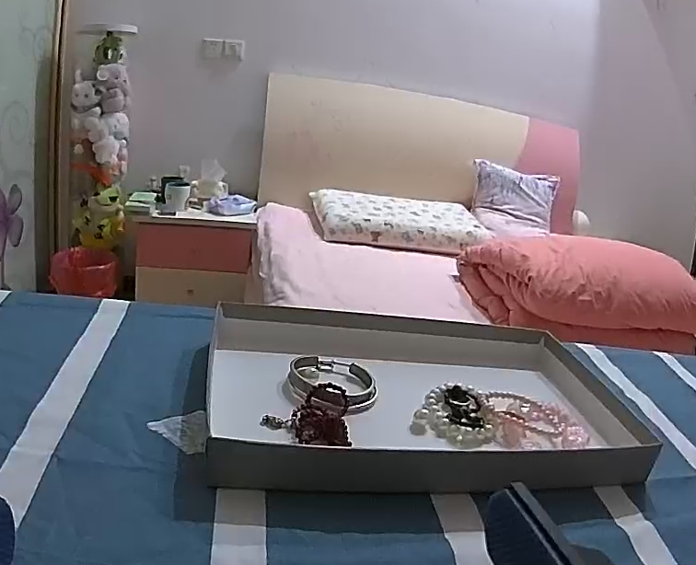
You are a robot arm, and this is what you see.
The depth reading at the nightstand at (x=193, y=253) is 2.08 m.
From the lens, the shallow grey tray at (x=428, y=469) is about 0.32 m away.
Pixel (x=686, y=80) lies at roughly 2.64 m from the camera.
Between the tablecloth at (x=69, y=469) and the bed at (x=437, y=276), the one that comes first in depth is the tablecloth.
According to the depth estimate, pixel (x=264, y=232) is 2.08 m from the camera.
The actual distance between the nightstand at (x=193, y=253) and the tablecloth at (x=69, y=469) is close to 1.86 m.
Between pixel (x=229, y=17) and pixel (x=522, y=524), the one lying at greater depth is pixel (x=229, y=17).
